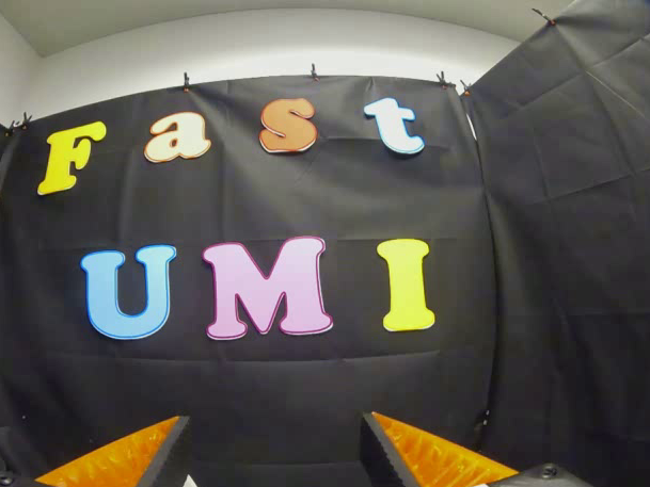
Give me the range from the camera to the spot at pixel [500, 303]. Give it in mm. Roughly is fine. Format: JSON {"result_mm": 983}
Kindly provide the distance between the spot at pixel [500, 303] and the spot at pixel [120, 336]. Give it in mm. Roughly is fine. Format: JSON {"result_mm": 1133}
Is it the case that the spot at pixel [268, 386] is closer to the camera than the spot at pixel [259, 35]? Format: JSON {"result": true}
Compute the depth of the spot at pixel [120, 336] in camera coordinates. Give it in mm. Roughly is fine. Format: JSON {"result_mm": 819}
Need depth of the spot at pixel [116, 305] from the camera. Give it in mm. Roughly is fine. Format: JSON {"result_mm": 852}
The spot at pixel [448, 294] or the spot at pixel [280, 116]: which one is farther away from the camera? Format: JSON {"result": "spot at pixel [280, 116]"}
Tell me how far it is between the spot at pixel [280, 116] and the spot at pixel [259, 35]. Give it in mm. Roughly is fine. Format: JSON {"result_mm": 1059}
